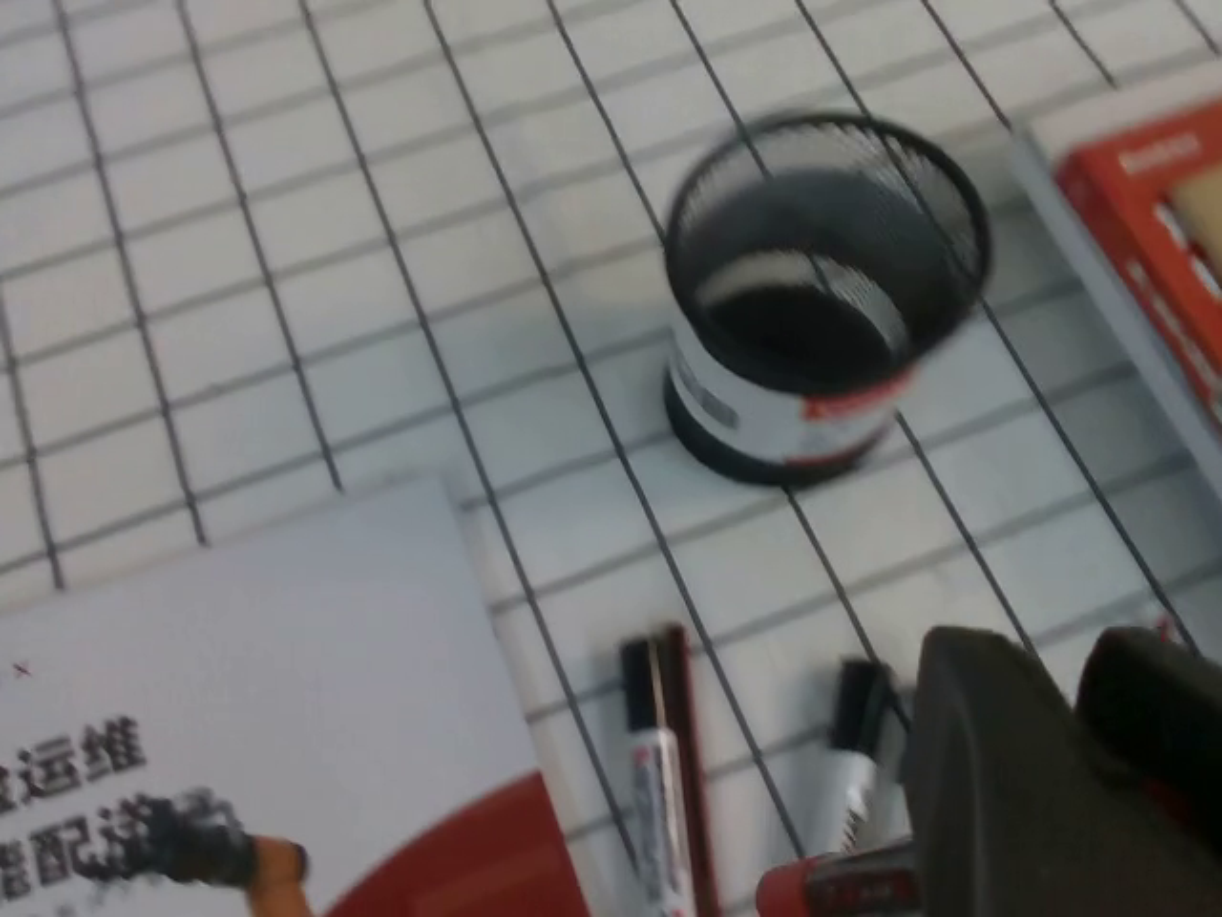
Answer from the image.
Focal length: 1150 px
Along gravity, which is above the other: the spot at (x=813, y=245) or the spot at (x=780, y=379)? The spot at (x=780, y=379) is higher.
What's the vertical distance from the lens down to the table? It's 0.370 m up.
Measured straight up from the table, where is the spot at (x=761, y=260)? Its height is 0.055 m.
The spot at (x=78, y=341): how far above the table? Its height is 0.000 m.
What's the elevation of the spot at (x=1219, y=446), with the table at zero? Its height is 0.031 m.
